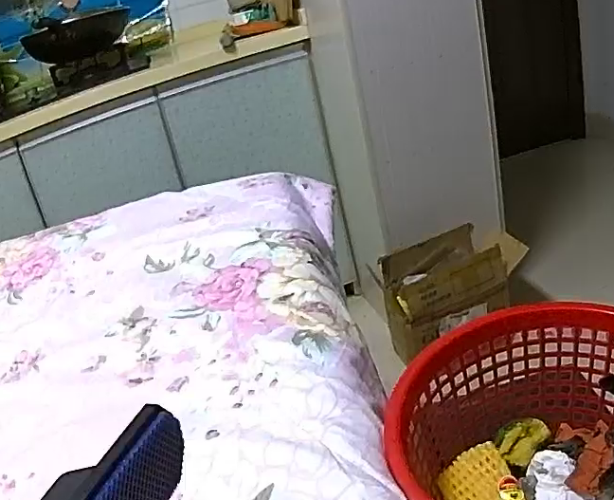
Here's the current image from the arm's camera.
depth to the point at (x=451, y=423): 0.38 meters
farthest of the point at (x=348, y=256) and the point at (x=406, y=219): The point at (x=348, y=256)
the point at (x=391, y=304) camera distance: 1.28 meters
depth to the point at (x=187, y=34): 1.73 meters
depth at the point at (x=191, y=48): 1.48 meters
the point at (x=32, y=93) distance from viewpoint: 1.46 meters
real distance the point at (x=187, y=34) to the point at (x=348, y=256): 0.86 meters
